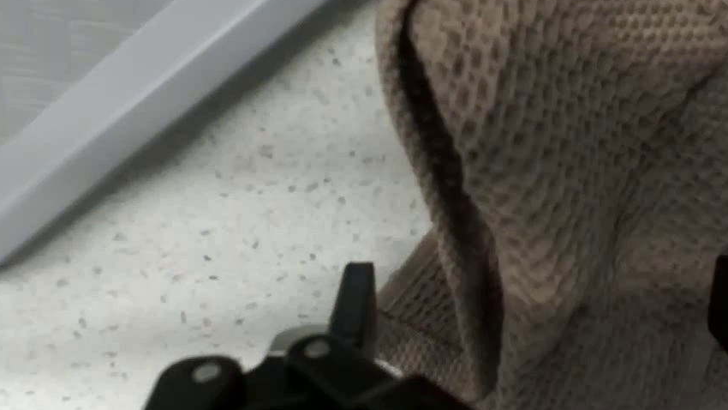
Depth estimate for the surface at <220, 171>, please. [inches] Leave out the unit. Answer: 7.3
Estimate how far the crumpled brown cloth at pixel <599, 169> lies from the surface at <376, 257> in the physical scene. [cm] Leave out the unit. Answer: 8.1
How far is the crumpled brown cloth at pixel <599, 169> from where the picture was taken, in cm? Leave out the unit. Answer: 14.9
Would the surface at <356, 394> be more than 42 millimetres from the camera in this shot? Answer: yes
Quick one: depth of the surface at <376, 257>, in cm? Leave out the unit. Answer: 20.4
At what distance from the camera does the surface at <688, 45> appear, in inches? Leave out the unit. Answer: 5.6
